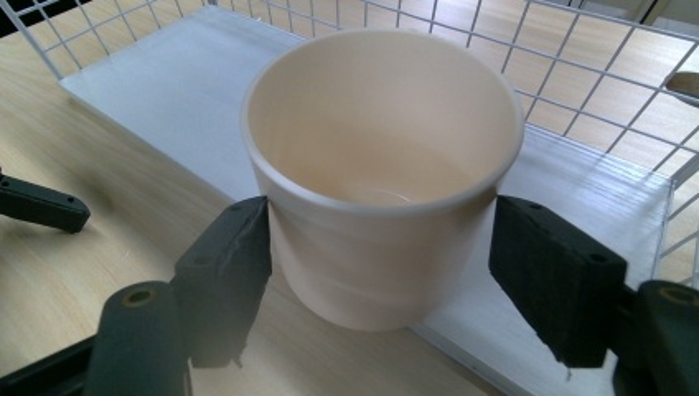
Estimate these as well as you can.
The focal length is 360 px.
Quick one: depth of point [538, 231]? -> Roughly 80 millimeters
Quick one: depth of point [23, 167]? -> Roughly 239 millimeters
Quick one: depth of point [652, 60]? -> Roughly 301 millimeters
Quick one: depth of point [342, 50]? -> Roughly 137 millimeters
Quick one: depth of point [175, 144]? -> Roughly 226 millimeters
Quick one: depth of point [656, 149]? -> Roughly 238 millimeters
